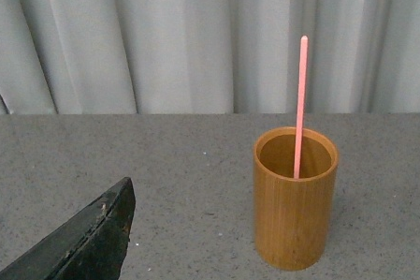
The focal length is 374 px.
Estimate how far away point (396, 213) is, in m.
0.456
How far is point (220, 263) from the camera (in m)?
0.396
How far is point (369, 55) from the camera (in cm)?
63.1
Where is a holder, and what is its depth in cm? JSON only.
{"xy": [294, 198], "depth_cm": 33.4}
